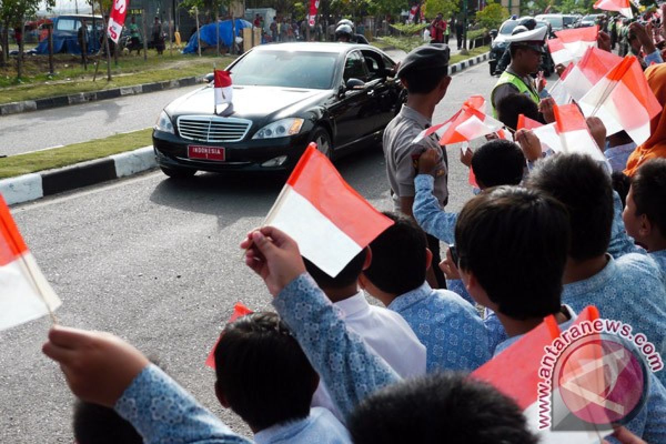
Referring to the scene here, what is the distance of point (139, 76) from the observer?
20.1 meters

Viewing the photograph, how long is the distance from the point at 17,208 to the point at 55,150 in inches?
89.4

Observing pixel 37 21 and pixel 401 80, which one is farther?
pixel 37 21

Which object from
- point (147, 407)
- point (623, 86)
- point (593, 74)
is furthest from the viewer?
point (593, 74)

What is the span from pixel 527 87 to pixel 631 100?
5.96ft

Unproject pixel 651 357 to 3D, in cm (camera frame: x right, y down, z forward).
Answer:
(75, 32, 190)

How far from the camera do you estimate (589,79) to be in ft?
14.6

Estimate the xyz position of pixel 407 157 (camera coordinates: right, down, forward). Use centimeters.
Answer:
(34, -29, 365)

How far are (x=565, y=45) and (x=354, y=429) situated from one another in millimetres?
5291

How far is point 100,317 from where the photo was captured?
4.77 m

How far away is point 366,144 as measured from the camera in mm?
9516

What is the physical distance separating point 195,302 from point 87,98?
12.3 meters

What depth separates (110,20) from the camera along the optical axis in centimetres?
1526

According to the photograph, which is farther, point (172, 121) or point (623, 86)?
point (172, 121)

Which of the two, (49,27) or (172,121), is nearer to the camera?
(172,121)

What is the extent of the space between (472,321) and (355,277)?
0.48 meters

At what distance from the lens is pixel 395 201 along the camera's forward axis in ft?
12.8

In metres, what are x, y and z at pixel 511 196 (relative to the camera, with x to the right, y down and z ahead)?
(0.43, -0.06, 1.95)

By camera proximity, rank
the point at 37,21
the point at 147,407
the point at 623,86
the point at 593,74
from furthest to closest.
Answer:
1. the point at 37,21
2. the point at 593,74
3. the point at 623,86
4. the point at 147,407

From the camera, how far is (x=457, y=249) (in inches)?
79.4

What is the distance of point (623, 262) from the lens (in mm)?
2248

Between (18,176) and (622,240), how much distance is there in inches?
256

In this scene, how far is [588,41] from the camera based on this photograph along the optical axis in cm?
578
